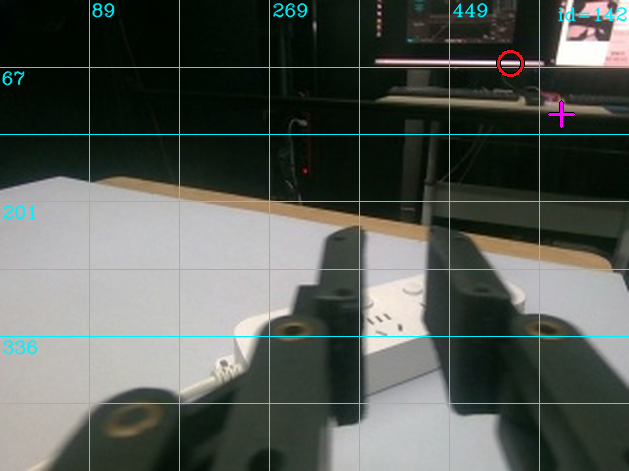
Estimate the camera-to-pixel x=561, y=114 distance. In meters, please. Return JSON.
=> {"value_m": 1.03}
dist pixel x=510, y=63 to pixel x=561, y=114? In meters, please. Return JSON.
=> {"value_m": 0.62}
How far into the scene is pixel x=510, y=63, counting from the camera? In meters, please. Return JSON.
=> {"value_m": 1.53}
